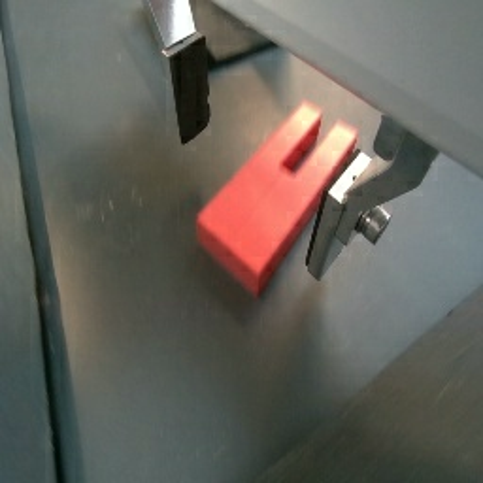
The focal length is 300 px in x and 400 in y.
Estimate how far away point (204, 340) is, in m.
0.13
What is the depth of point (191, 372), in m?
0.12
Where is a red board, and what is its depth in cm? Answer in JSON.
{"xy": [251, 223], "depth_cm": 14.6}
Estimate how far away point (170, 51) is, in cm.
13.6
